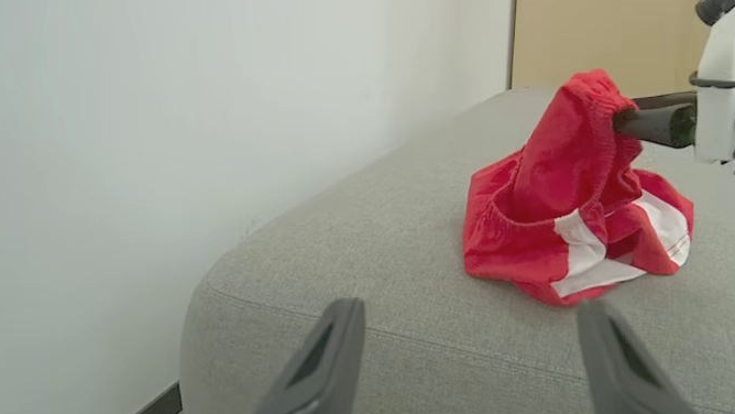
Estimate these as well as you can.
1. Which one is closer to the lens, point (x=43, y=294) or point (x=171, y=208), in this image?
Point (x=43, y=294).
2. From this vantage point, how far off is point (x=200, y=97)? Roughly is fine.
84 centimeters.
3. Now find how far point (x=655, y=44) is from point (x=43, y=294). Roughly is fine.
191 centimeters.
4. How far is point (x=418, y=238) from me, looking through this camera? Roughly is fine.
50 centimeters.
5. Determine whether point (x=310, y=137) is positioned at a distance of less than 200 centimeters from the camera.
Yes.
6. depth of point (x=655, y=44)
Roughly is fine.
180 centimeters.
